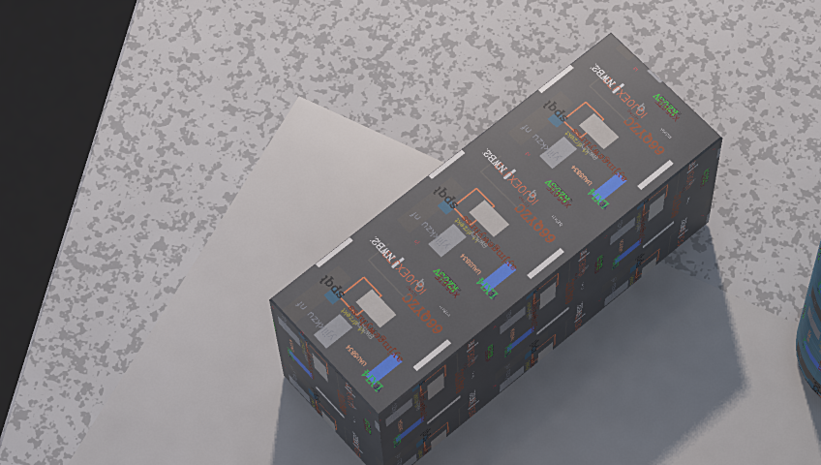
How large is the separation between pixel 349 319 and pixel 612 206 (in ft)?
0.395

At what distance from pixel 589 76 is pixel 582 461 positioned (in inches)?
6.54

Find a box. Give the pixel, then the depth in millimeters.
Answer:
[497,256], 1049 millimeters

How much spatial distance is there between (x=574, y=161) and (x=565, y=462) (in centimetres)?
13.2

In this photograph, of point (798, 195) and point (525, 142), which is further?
point (798, 195)

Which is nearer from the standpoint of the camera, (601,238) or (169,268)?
(601,238)

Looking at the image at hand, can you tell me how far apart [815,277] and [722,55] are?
0.575 feet

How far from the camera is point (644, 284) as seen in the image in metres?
1.131

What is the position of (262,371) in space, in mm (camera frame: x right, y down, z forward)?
(-65, 61, 1118)

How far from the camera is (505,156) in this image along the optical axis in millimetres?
1070

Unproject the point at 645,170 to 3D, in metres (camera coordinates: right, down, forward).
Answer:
(0.099, -0.026, 1.065)

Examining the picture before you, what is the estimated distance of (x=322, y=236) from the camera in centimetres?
114.7

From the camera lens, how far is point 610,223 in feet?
3.460

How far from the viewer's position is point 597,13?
3.922ft

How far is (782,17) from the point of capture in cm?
119.1

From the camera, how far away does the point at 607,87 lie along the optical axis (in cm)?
108.3

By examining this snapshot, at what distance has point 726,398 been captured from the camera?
1106 mm
